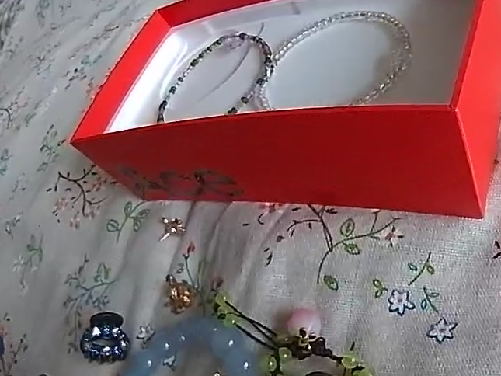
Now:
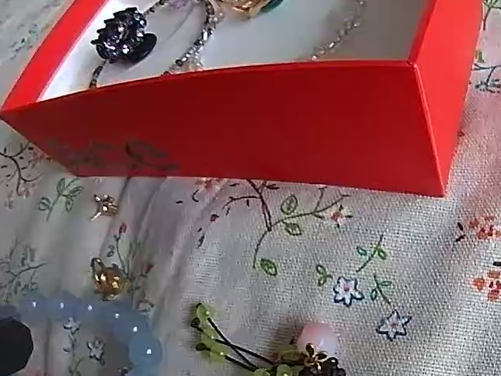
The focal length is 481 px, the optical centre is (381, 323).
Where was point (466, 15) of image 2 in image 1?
[498, 59]
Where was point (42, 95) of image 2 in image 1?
[110, 127]
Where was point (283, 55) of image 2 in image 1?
[339, 96]
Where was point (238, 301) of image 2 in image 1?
[304, 312]
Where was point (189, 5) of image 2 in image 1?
[246, 45]
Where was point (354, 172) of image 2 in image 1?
[405, 198]
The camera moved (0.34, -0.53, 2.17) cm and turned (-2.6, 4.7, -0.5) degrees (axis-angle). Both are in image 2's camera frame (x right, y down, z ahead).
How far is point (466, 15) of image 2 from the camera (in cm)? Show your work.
Match in image 1: (498, 59)
Lens distortion: too large to triangulate
Estimated depth ≈ 13.2 cm
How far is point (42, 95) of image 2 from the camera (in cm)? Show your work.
Match in image 1: (110, 127)
Lens distortion: too large to triangulate
Estimated depth ≈ 15.3 cm
